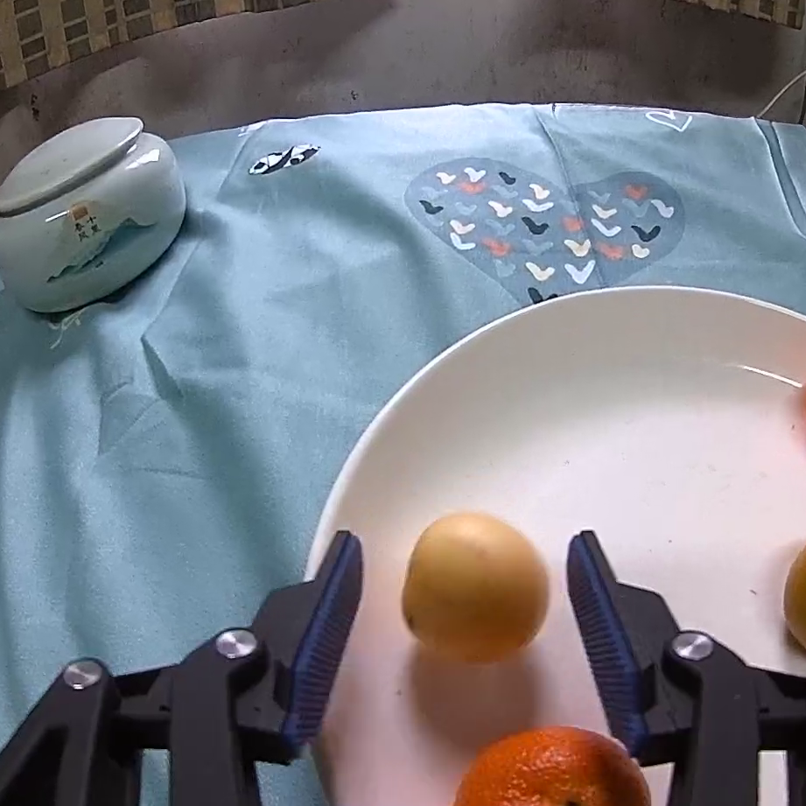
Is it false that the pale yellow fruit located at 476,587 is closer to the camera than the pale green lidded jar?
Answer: No.
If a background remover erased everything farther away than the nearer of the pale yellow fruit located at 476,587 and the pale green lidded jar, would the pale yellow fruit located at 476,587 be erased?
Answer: No.
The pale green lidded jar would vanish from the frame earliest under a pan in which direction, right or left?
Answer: Right.
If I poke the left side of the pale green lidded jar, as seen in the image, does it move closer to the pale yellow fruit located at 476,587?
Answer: Yes.
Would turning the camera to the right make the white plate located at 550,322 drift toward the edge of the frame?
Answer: No.
